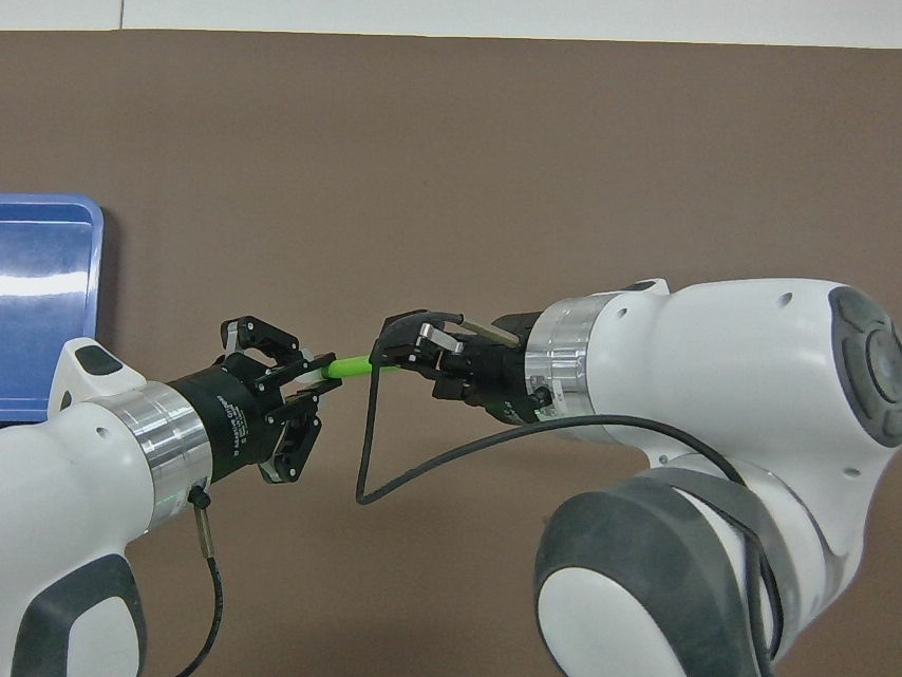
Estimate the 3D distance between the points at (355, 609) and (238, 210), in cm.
49.5
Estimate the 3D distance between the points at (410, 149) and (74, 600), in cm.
67.4
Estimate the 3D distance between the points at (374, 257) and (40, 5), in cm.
54.7
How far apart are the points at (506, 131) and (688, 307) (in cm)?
61.2
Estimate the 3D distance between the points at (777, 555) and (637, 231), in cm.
63.6
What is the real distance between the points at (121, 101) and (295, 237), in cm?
28.4
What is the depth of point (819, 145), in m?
0.923
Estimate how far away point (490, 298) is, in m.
0.888
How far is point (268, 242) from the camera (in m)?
0.894
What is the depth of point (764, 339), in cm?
31.7
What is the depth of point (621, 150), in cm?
92.0
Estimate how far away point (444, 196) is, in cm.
90.4
